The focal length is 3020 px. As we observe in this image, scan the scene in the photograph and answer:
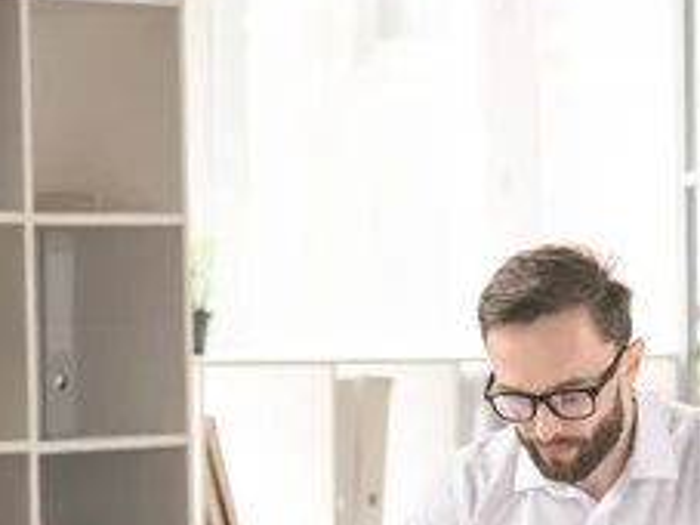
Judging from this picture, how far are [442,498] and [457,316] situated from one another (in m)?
1.96

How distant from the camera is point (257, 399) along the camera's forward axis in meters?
5.70

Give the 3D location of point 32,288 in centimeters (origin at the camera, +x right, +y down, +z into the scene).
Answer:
(-51, 4, 488)

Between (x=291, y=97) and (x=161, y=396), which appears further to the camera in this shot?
(x=291, y=97)

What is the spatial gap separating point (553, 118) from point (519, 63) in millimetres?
212

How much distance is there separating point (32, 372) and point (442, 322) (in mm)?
1543

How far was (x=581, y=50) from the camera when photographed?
6618 mm

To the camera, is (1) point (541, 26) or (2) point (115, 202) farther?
(1) point (541, 26)

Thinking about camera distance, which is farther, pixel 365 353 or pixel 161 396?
pixel 365 353

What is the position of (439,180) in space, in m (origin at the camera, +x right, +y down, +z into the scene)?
(0.19, -0.17, 6.33)

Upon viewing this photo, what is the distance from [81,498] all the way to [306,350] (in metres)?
0.90

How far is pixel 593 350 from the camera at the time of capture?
418 cm

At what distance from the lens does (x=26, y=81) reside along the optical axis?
16.0 feet

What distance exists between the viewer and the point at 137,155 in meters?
5.16

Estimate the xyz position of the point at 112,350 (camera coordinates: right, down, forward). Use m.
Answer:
(-0.41, 0.15, 5.19)

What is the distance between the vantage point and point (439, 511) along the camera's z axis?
170 inches

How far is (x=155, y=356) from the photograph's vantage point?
512 centimetres

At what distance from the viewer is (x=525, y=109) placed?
6.42 metres

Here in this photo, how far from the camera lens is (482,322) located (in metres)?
4.18

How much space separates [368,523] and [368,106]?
0.93m

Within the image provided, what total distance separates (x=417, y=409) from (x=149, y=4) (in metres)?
1.22
